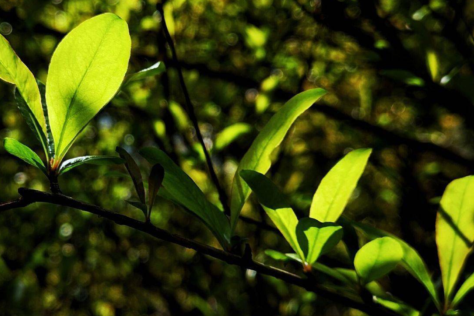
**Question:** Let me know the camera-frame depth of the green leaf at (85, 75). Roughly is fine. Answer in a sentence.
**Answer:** The scene depth at the green leaf at (85, 75) is 182 mm.

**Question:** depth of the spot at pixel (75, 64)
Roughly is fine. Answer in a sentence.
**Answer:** Along the camera's viewing axis, the spot at pixel (75, 64) is 181 mm out.

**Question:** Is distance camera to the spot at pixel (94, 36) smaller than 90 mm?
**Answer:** No.

